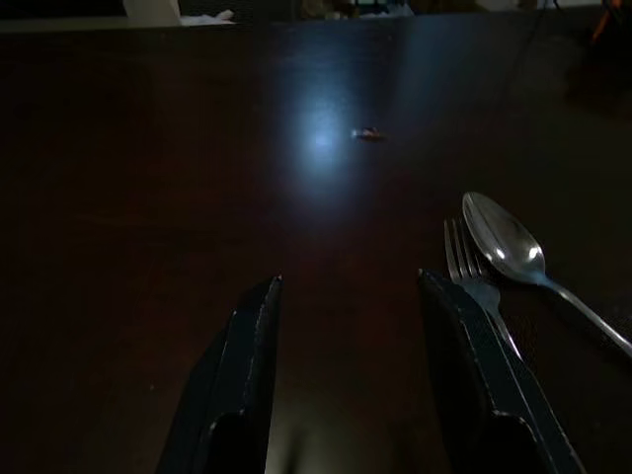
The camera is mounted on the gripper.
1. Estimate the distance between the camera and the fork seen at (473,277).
231 millimeters.
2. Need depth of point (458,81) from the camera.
432 millimeters.
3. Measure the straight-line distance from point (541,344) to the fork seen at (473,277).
47 millimeters.
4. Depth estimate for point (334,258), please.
245 millimeters.
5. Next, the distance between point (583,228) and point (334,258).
169 millimeters.
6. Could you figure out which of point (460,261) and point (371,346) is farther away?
Point (460,261).
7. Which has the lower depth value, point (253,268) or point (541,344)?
Point (541,344).
